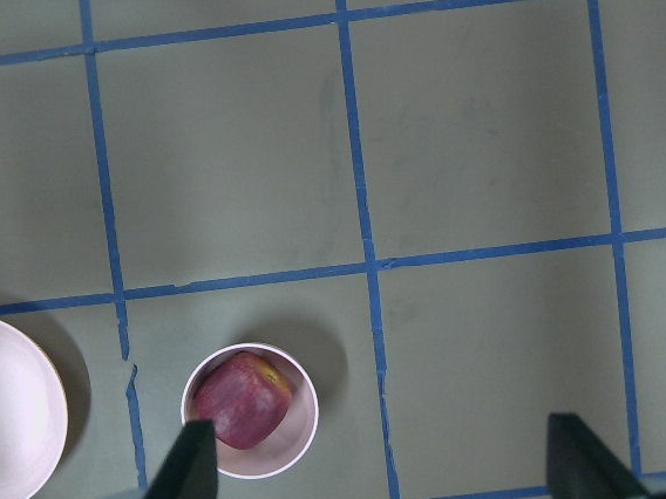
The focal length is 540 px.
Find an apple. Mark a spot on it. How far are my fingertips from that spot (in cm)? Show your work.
Where the fingertips would meet: pixel (378, 429), depth ≈ 16.0 cm
Apple: pixel (245, 395), depth ≈ 47.8 cm
Ahead = object depth − fingertip depth = 47.8 − 16.0 = 31.8 cm
Right of the fingertips ≈ -9.2 cm
Down from the fingertips ≈ 8.4 cm
Total distance = √(ahead² + right² + down²) = √(31.8² + (-9.2)² + 8.4²) = 34.2 cm
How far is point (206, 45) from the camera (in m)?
0.513
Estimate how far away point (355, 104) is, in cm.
51.5
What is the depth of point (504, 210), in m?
0.518
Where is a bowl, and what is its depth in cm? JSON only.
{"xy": [273, 455], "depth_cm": 50.7}
